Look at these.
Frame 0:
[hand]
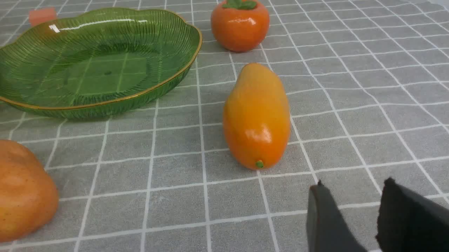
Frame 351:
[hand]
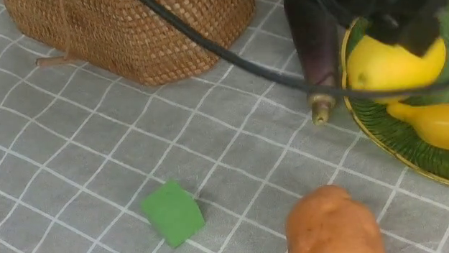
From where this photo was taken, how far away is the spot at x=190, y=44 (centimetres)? 61.6 centimeters
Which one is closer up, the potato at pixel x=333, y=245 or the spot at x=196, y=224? the potato at pixel x=333, y=245
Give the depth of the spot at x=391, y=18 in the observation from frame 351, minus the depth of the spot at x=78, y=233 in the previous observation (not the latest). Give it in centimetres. 16.3 centimeters
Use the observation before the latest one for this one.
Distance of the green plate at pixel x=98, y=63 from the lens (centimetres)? 44.0 centimeters
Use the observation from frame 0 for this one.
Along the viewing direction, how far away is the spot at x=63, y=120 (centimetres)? 34.4 centimeters
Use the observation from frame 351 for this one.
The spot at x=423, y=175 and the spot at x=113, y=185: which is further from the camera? the spot at x=113, y=185
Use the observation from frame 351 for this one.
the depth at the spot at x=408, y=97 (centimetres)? 53.5 centimeters
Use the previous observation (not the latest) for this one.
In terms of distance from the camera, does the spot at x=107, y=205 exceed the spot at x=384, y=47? no
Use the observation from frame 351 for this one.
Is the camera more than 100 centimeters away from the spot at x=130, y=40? no
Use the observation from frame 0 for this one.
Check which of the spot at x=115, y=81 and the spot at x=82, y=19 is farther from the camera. the spot at x=82, y=19
